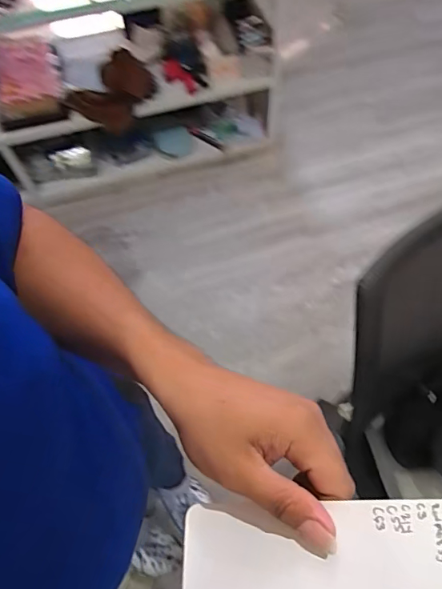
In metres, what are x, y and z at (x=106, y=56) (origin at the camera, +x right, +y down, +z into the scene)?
(-0.371, -0.785, 1.624)

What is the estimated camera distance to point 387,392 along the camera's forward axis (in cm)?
80.5

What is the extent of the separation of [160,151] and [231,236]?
46.1cm

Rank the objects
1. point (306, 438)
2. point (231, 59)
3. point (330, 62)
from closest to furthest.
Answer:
point (306, 438) → point (231, 59) → point (330, 62)

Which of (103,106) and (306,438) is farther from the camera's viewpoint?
(103,106)

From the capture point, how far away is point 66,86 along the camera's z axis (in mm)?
1632

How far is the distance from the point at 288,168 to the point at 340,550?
1.688m

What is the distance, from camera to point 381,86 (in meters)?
2.004

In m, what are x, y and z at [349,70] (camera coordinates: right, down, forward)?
(0.525, -0.905, 1.904)

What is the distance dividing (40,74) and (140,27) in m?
0.378

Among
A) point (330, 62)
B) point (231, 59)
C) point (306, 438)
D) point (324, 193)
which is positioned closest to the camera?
point (306, 438)

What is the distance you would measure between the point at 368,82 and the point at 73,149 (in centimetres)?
121.6

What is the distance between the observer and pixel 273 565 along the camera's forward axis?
26.7 centimetres

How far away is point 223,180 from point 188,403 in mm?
1610

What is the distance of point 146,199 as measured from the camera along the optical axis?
1.819 metres

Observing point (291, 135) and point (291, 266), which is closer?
point (291, 266)

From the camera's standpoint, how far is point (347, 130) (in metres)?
1.884

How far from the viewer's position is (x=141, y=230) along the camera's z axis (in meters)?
1.780

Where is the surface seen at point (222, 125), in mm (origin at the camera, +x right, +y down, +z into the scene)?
(10, -658, 1863)

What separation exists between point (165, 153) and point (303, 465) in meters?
1.732

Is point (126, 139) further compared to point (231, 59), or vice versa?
point (126, 139)

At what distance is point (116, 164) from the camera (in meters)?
1.866

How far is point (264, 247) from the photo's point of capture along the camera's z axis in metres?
1.704
